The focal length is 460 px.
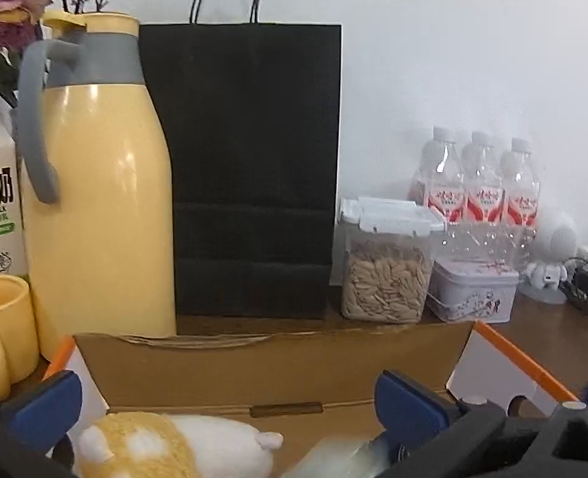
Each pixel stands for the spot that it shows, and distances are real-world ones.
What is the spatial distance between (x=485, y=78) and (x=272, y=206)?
371 mm

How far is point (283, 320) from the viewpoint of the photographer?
1.703ft

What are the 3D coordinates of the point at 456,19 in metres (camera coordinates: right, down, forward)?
(0.235, -0.304, 0.565)

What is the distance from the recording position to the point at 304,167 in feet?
1.59

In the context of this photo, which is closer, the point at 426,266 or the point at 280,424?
the point at 280,424

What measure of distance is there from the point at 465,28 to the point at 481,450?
62.7 centimetres

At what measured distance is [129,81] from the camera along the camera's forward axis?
1.153 ft

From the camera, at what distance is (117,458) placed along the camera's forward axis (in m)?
0.19

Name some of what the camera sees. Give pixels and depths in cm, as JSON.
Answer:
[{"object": "yellow-and-white plush toy", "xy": [170, 455], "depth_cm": 20.0}, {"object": "pale green packet", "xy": [325, 472], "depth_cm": 28.1}, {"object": "open cardboard box", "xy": [269, 363], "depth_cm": 33.2}]

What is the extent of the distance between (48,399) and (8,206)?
0.40m

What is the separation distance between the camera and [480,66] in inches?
23.01

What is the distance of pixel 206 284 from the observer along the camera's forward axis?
0.51m

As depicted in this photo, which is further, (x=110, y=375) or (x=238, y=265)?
(x=238, y=265)

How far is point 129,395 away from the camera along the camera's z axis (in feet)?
1.03

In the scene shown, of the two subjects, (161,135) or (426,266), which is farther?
(426,266)

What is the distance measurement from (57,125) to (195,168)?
18.3 cm

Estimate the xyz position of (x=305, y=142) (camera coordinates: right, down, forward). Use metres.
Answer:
(0.013, -0.101, 0.476)

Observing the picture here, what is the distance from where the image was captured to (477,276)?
1.698 ft
